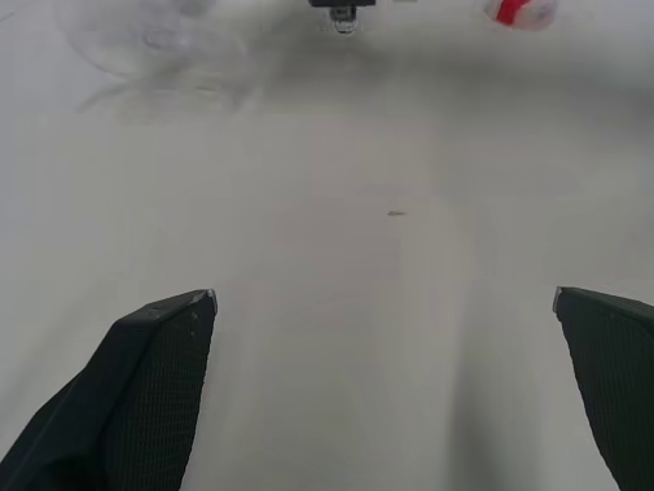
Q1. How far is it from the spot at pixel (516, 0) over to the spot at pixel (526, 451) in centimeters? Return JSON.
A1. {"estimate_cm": 29.0}

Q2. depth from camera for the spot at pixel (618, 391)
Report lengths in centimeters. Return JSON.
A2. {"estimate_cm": 7.8}

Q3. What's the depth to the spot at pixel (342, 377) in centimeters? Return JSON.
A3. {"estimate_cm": 15.4}

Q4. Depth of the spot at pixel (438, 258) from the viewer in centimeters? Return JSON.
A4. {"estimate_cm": 19.0}

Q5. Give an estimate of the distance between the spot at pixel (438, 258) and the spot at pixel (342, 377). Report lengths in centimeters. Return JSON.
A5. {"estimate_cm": 6.2}

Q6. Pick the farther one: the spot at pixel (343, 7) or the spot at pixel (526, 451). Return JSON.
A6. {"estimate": "spot at pixel (343, 7)"}

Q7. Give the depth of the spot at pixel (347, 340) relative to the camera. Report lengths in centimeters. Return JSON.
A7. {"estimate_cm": 16.3}

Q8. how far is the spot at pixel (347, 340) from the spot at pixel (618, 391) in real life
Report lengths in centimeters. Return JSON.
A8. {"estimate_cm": 9.4}

